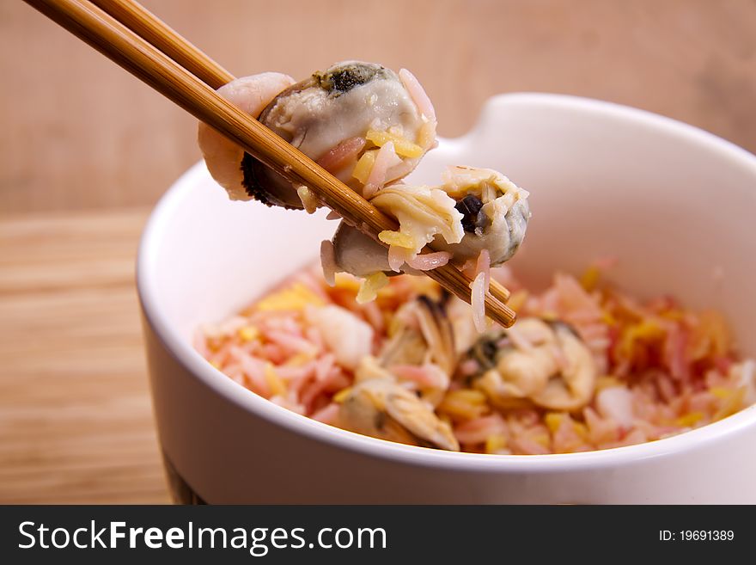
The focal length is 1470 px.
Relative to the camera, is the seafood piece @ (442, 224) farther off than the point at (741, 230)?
no
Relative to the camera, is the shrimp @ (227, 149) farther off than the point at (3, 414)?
no
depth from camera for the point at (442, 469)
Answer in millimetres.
275 millimetres
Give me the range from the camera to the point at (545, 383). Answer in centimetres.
35.7 centimetres
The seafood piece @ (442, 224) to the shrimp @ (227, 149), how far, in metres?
0.048 metres
